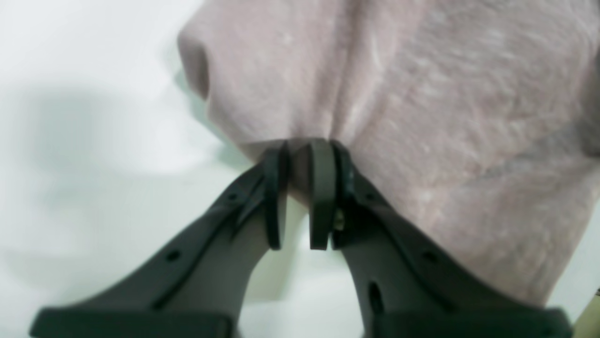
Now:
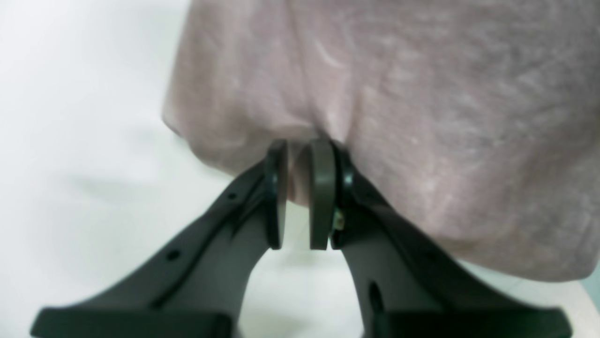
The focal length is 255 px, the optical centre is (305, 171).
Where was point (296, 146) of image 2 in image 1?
moved
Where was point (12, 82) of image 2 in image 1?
out of view
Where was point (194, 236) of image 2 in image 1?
on the gripper
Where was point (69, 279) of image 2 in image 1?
out of view
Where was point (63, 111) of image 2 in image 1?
out of view
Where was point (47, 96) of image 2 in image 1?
out of view
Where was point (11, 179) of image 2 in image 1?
out of view
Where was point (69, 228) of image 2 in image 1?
out of view
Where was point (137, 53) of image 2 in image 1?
out of view
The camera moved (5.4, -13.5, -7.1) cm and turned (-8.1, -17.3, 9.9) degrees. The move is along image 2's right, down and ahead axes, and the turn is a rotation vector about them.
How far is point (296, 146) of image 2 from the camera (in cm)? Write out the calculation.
Match in image 1: it moved, so can't triangulate
Estimated depth ≈ 11.6 cm
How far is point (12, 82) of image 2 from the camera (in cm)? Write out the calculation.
Match in image 1: out of view, so can't triangulate
Estimated depth ≈ 12.7 cm
